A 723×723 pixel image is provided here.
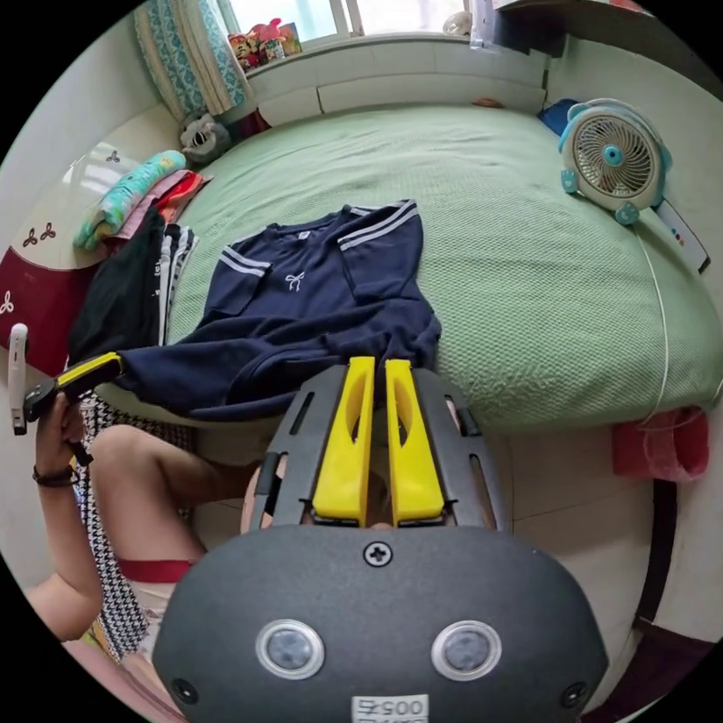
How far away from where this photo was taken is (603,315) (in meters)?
0.291

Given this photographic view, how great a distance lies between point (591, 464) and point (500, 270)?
0.817 m

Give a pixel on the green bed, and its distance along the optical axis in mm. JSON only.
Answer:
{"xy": [525, 293], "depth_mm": 342}

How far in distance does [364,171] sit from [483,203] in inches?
14.04

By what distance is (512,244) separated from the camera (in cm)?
37.6

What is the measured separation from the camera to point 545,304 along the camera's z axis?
1.078 feet

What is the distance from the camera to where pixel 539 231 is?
376 millimetres

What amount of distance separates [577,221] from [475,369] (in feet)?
1.565

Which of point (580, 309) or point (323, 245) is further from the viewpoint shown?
point (323, 245)

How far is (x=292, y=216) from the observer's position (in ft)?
1.818

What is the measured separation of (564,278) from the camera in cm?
34.0

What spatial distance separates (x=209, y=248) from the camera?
58.8cm

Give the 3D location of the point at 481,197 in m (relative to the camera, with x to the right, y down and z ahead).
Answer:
(0.261, -0.376, 0.442)

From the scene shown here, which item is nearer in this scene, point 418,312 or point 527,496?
point 418,312

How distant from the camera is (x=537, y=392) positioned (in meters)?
0.299

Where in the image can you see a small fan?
[614,157]

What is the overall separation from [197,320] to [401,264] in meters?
0.464

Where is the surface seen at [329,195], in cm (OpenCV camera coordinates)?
(-9.1, -42.8, 55.6)

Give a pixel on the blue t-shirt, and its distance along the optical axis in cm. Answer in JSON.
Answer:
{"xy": [306, 310], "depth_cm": 41.6}

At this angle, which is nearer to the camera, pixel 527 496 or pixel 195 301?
pixel 195 301
